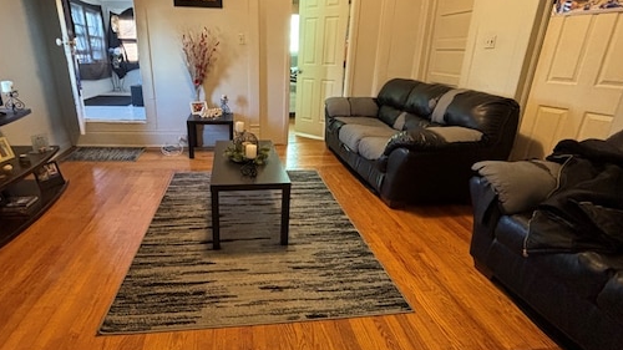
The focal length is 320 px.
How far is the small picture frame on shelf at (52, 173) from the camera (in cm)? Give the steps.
Endpoints: (49, 162), (60, 186)
Actual span ~ 22.3 cm
Span in pixels = sqrt((60 - 49)**2 + (186 - 162)**2) = 26 px
Distance from the camera = focal length * actual span / span in pixels = 320 * 22.3 / 26 = 274.5 cm
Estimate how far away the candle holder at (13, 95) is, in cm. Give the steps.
Endpoints: (2, 80), (17, 110)
Actual span ~ 26.2 cm
Span in pixels = sqrt((17 - 2)**2 + (110 - 80)**2) = 34 px
Distance from the camera = focal length * actual span / span in pixels = 320 * 26.2 / 34 = 246.6 cm
